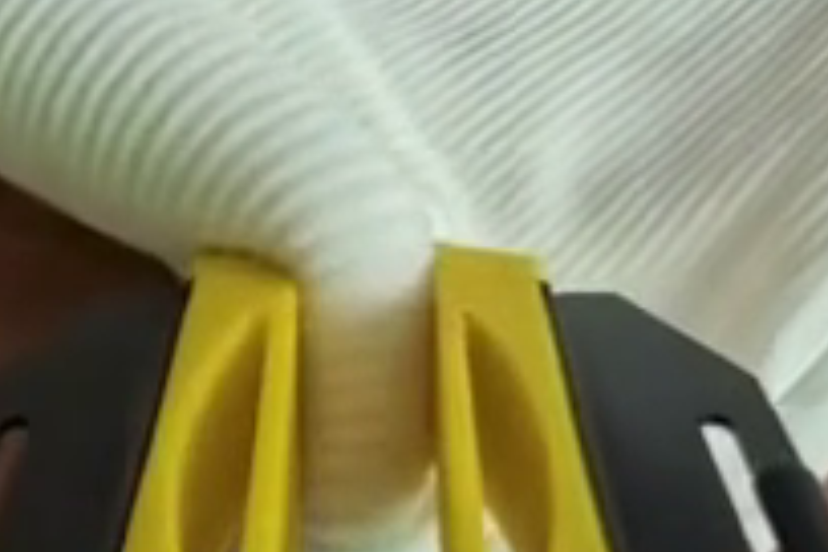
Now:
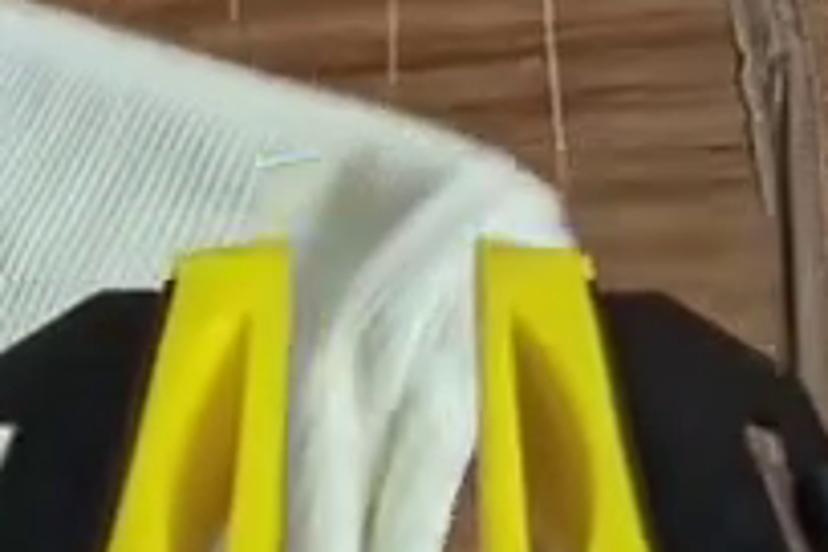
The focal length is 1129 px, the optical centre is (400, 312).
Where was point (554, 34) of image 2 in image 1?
out of view
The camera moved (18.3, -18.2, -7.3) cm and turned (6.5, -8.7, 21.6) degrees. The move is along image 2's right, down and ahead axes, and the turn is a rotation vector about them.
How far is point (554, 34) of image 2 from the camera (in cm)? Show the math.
In image 1: out of view, so can't triangulate
Depth ~ 45.0 cm
